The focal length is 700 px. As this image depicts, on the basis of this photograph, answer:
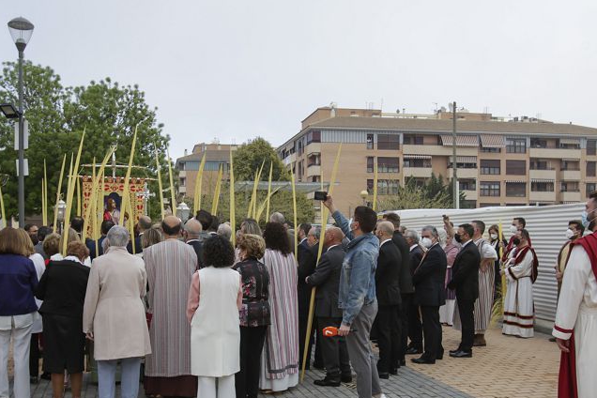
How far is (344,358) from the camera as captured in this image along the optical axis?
867cm

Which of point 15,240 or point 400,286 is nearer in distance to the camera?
point 15,240

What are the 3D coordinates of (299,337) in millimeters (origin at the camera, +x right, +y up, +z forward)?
(18, -1813, 9067)

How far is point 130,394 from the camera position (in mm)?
6550

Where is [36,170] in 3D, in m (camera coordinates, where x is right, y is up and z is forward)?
(-11.42, 1.23, 30.58)

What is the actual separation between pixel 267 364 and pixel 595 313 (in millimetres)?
3698

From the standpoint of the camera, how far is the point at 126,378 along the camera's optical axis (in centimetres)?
658

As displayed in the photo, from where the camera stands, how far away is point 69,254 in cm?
711

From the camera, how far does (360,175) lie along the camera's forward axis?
7684 cm

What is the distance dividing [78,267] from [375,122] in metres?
73.2

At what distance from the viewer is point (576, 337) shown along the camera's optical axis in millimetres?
5335

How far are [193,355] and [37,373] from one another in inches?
121

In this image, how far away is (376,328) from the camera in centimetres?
868

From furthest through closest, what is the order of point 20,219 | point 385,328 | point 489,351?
point 20,219
point 489,351
point 385,328

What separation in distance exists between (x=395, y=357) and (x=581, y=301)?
3.89 m

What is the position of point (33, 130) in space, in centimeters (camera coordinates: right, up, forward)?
(-1183, 306, 3146)

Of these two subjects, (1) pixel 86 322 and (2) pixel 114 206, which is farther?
(2) pixel 114 206

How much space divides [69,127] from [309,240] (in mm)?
25697

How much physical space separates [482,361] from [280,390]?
11.6ft

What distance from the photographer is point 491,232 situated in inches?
587

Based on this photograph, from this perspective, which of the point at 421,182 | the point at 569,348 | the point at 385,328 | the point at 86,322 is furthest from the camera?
the point at 421,182

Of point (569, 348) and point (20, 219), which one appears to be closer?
point (569, 348)

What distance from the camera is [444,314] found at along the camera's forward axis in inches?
553
